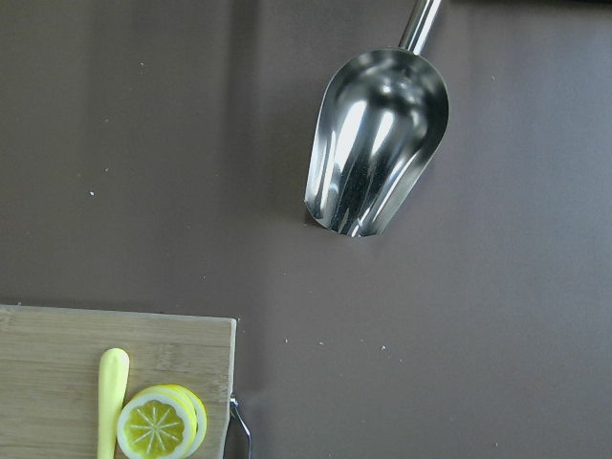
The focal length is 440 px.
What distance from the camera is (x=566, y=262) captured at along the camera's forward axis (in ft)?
1.217

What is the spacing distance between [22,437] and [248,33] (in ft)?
1.246

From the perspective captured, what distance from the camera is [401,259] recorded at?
372 millimetres

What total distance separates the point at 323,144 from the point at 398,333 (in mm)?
168

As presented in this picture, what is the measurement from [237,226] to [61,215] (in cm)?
15.1

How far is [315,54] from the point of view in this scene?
1.245 ft

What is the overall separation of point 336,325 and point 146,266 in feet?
0.549

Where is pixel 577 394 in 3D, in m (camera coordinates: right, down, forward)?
(0.226, 0.139, 0.367)

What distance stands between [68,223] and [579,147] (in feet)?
1.444

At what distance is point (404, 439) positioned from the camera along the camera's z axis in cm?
36.6

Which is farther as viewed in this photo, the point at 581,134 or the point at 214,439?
the point at 581,134

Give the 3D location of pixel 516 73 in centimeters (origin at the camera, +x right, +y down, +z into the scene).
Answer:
(18.1, -13.3, 37.7)

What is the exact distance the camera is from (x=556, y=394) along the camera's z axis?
367mm

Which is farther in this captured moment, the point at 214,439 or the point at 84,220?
the point at 84,220

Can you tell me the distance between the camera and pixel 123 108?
37.9cm

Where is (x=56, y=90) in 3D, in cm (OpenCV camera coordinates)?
(-21.5, -11.9, 38.0)

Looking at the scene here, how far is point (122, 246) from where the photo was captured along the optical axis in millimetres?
374

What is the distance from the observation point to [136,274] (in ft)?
1.223

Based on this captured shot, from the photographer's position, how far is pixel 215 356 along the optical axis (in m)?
0.353

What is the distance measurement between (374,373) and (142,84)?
1.035 feet
